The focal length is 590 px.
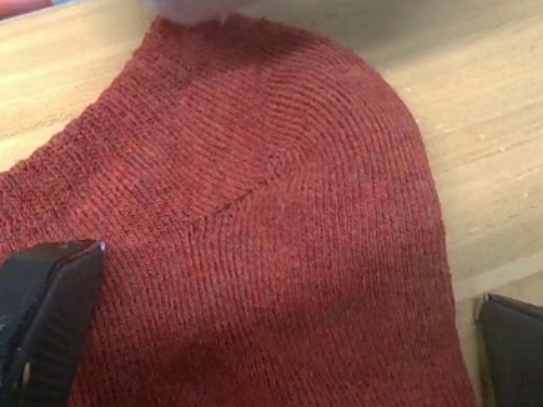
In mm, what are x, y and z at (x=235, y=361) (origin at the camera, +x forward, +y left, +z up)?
(99, 6, -27)

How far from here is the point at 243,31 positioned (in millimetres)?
127

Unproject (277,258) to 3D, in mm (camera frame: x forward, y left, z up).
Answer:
(107, -1, -10)

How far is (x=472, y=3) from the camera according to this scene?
14.9 centimetres

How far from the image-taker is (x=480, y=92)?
0.138 meters

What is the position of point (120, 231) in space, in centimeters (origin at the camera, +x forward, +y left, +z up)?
(10.9, 2.9, -0.5)

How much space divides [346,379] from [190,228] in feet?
0.131

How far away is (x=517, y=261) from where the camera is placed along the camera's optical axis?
12.0cm

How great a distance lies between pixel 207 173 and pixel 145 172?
1.2cm

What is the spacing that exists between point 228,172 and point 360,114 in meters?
0.029

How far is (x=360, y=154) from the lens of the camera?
11.6 centimetres

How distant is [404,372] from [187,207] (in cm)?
5.0

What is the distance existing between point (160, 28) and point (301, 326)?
0.225 feet

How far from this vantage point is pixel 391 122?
120 mm

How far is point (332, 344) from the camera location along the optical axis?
0.332 ft

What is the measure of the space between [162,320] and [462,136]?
0.078 m

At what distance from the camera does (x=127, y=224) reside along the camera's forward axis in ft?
0.360

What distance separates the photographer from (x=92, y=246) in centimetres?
9.8
